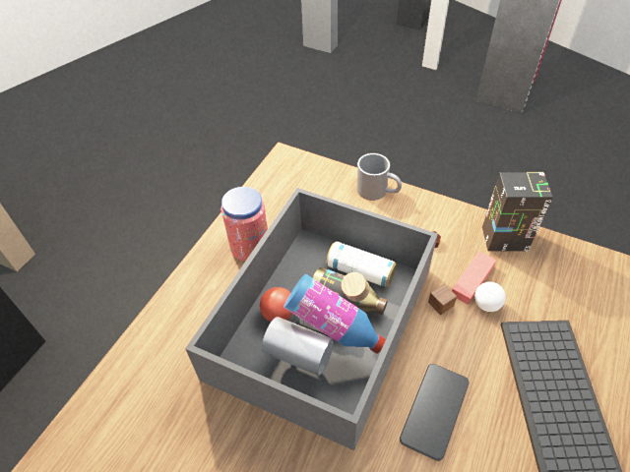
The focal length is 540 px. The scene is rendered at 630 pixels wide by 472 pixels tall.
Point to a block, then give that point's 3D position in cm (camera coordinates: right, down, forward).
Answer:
(473, 277), at (31.8, 8.4, 107.3)

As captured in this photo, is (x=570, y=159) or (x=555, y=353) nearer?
(x=555, y=353)

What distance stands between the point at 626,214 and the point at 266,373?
211.1cm

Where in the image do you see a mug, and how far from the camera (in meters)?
[374, 182], 1.201 meters

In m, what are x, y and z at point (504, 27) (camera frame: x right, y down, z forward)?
(0.921, -1.017, 2.600)

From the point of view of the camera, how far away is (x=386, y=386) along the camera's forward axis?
0.958 metres

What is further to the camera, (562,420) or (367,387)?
(562,420)

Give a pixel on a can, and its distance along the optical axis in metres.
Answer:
(361, 264), 1.067 metres

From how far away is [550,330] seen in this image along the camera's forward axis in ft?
3.278

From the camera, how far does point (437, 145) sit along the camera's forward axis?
2747 mm

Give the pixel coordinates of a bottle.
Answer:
(333, 315)

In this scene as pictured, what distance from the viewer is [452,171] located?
8.600 feet

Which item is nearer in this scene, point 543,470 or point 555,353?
point 543,470

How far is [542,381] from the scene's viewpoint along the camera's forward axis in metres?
0.937

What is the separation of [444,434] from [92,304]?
1701 millimetres

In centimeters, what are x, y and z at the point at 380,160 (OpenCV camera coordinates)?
(15.0, -17.2, 123.5)

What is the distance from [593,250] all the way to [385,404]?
0.577m

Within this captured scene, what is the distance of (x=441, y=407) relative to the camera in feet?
3.026

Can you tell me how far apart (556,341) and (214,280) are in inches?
26.48

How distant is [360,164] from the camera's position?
1.231 metres

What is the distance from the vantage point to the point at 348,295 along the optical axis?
97.6cm
